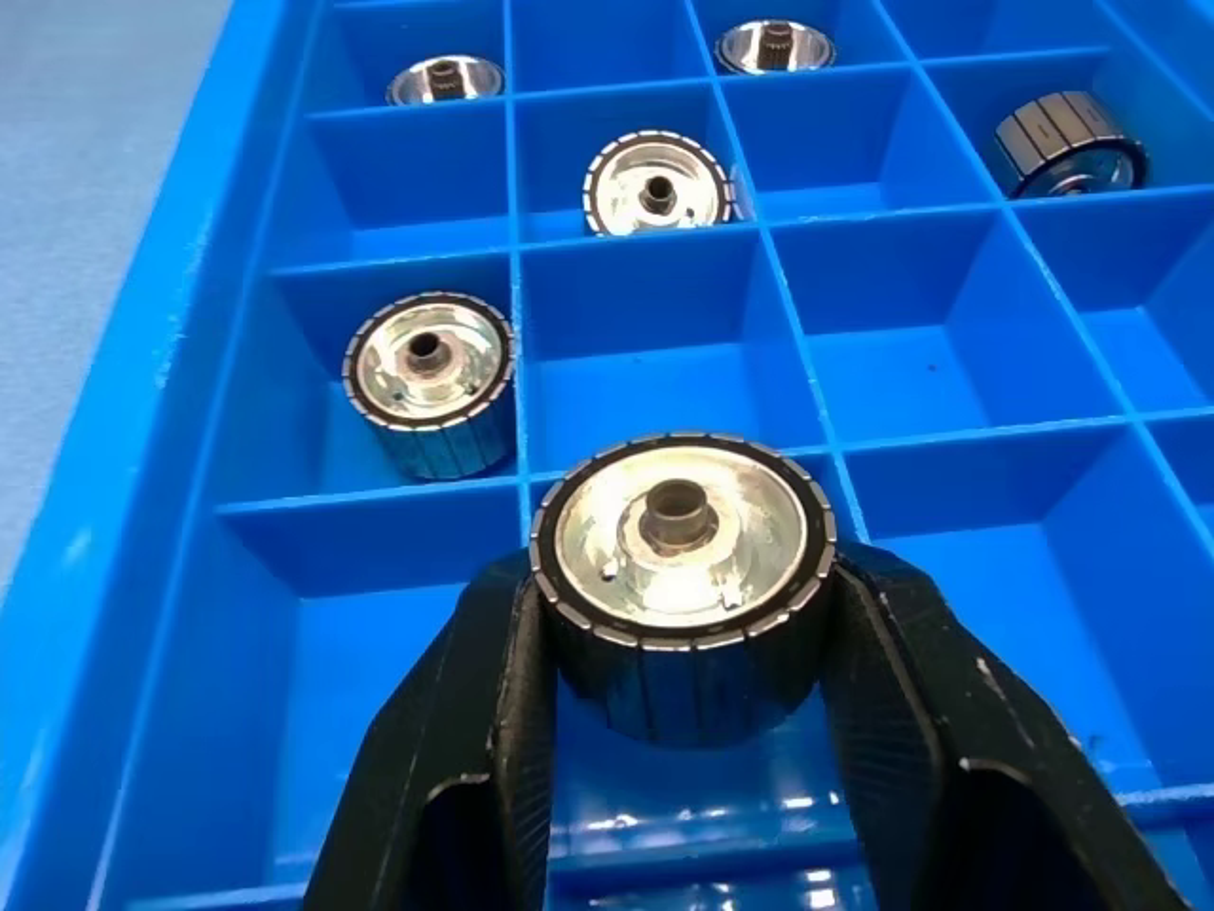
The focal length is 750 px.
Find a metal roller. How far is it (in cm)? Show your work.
Pixel: (685, 545)
Endpoints: (682, 435), (682, 744)
Span in pixels = 744 - 435 = 309 px
True span ≈ 4.2 cm
Depth = focal length × true span / span in pixels = 750 × 4.2 / 309 = 10.2 cm
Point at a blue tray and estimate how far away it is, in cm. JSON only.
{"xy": [983, 365], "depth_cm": 16.9}
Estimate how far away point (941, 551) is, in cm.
14.8
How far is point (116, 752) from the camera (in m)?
0.086
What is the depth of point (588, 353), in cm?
18.2
